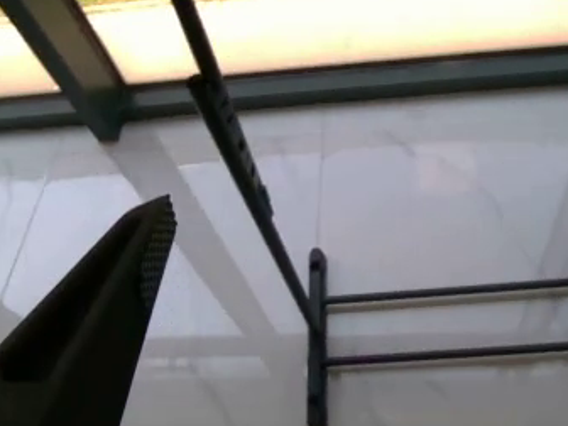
what is distance of the surface at column 426, row 289 to the camera
Measure in millimeters.
Answer: 966 mm
What's the camera depth reading for the surface at column 256, row 284 (millimeters)?
Answer: 1056 mm
please estimate depth for the surface at column 401, row 278
Measure in millimeters.
Answer: 995 mm
What's the depth to the surface at column 494, row 191 (millimeters)?
Answer: 1034 mm
the depth at the surface at column 521, row 220 (millimeters)?
Answer: 997 mm
Who is nearer to the camera, the surface at column 92, row 139 or the surface at column 234, row 225?
Answer: The surface at column 234, row 225
What's the 3D distance the surface at column 256, row 284 to the surface at column 521, row 220 (millimeters)?
Answer: 512 mm
